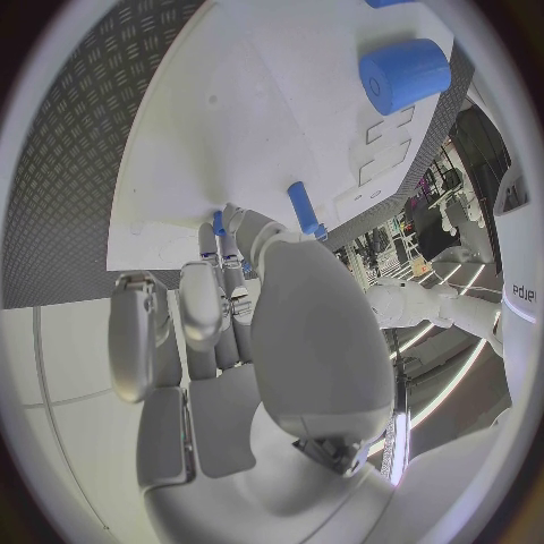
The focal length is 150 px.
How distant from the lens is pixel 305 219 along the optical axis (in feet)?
0.424

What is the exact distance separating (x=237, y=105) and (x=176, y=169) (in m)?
0.052

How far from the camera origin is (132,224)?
100 mm

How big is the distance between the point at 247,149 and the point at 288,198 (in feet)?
0.283

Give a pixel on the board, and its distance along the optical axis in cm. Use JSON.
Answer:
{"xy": [227, 126], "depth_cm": 7.4}

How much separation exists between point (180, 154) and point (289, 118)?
74 millimetres

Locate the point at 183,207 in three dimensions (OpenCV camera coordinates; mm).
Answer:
(-74, -45, 118)

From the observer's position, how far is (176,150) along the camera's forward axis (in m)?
0.072

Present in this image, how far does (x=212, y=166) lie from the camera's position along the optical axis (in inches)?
3.76

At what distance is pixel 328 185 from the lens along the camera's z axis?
0.551 feet

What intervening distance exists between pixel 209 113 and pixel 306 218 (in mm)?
99

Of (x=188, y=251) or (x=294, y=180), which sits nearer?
(x=294, y=180)

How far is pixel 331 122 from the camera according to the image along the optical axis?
0.091 metres

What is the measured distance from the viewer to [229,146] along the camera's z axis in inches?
3.44

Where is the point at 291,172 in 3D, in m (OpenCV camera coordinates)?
(0.024, -0.076, 0.134)

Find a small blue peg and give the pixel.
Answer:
(218,221)

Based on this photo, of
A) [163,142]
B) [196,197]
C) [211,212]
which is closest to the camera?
[163,142]

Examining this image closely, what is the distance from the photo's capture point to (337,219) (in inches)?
11.04

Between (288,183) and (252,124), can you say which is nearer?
(252,124)
